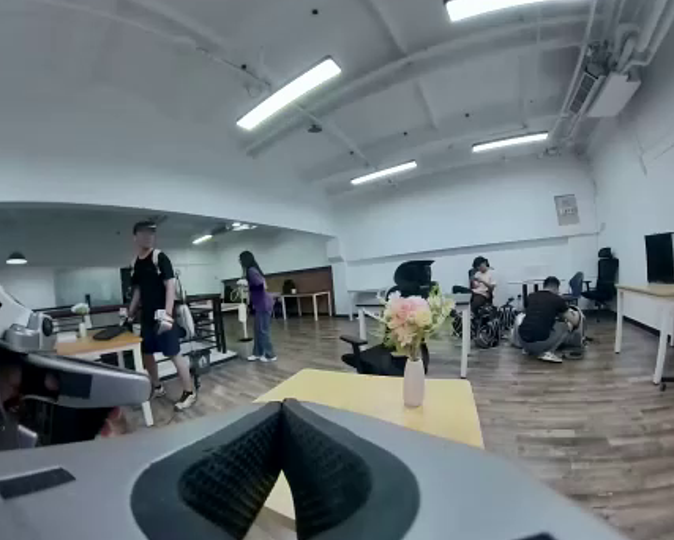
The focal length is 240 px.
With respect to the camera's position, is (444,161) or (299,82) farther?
(444,161)

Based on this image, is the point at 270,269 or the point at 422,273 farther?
the point at 270,269

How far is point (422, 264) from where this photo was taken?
160.0 centimetres

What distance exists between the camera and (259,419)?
0.082 m

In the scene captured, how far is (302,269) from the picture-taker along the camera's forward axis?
6.461 meters

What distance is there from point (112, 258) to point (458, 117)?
7479 millimetres

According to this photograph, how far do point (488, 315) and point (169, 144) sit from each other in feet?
16.734

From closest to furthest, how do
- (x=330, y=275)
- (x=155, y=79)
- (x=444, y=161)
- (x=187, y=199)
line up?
(x=155, y=79) → (x=187, y=199) → (x=444, y=161) → (x=330, y=275)

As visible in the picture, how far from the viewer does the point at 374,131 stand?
4113 mm

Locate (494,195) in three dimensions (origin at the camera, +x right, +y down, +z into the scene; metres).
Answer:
(3.446, -1.607, 4.867)

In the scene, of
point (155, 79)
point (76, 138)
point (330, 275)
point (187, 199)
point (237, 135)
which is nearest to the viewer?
point (76, 138)

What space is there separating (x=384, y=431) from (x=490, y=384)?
2688 mm

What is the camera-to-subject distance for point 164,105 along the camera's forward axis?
2257mm

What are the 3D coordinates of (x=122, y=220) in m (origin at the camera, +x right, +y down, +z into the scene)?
(-4.750, -1.224, 4.025)

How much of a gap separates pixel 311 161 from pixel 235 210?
6.966 feet

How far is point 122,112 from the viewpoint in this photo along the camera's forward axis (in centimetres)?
191.4

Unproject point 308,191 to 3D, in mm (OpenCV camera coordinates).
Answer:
(-599, -1765, 5278)

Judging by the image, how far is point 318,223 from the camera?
5.545 meters

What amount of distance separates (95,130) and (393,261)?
5.928 metres

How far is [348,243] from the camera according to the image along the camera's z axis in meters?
6.204

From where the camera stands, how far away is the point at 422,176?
5564 mm

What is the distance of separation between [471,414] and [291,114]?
152.83 inches

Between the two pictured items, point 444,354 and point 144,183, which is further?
point 444,354
